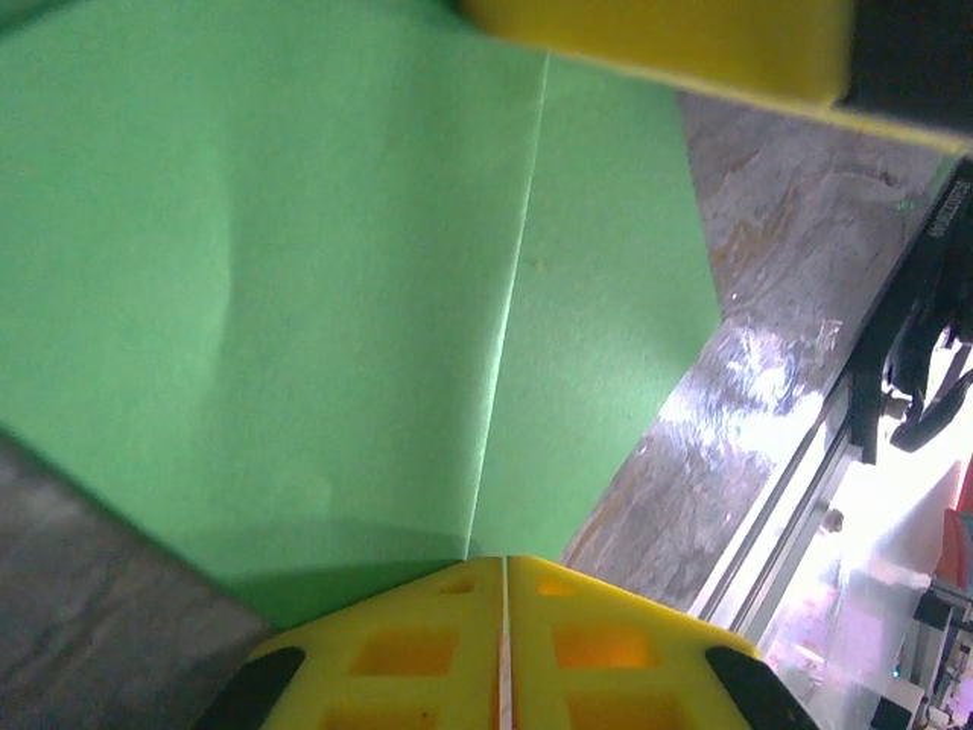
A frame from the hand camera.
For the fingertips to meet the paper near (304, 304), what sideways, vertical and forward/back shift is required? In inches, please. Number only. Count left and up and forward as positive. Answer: [+0.8, +2.0, -0.4]
